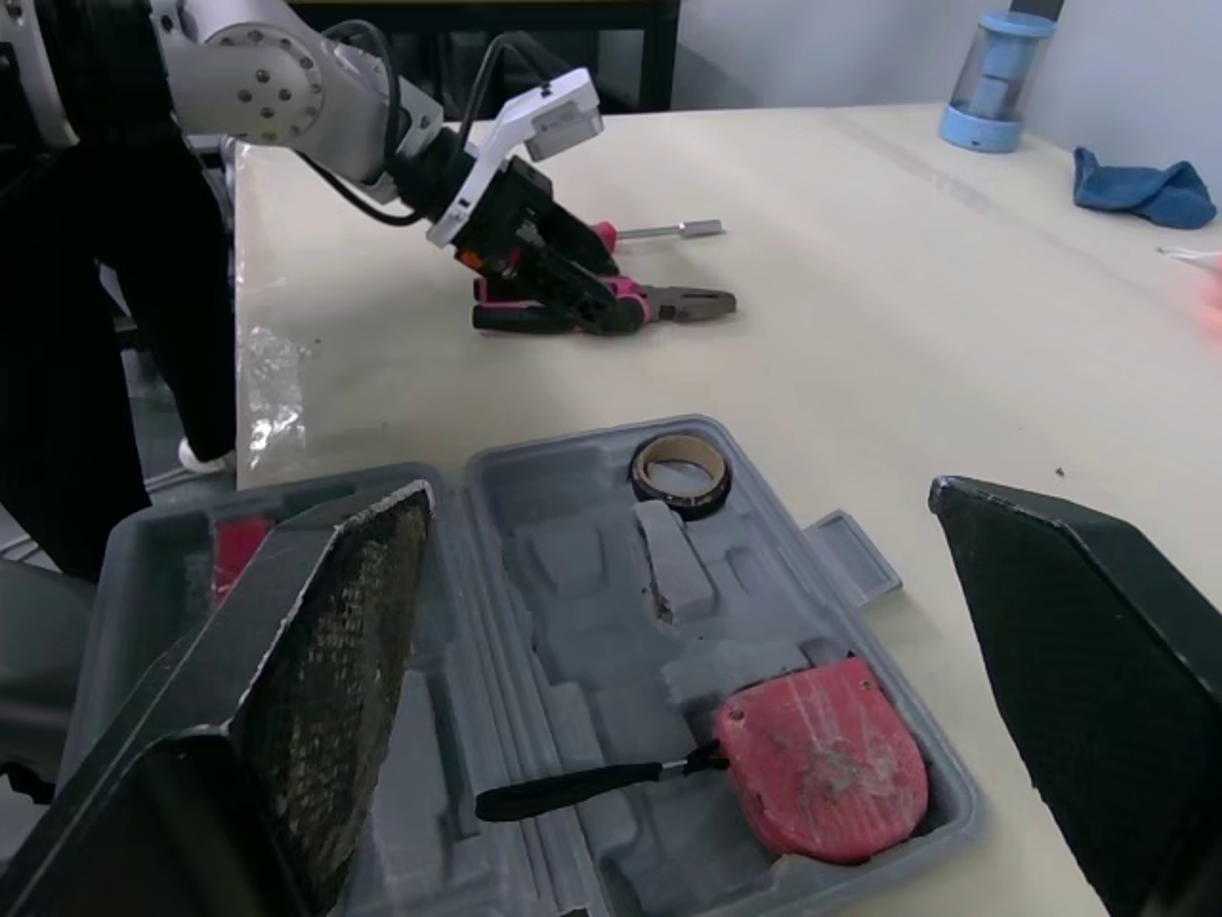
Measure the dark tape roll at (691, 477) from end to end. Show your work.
Physical size ~ 4.3 cm
Endpoints: (637, 453), (727, 494)
Apparent size = sqrt((727 - 637)**2 + (494 - 453)**2) = 99 px
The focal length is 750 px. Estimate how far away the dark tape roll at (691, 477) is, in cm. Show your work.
Depth = focal length * physical size / apparent size = 750 * 4.3 / 99 = 32.6 cm
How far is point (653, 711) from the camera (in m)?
0.243
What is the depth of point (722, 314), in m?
0.437
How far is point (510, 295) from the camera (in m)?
0.424
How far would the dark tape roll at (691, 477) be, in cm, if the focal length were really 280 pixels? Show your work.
Depth = focal length * physical size / apparent size = 280 * 4.3 / 99 = 12.2 cm
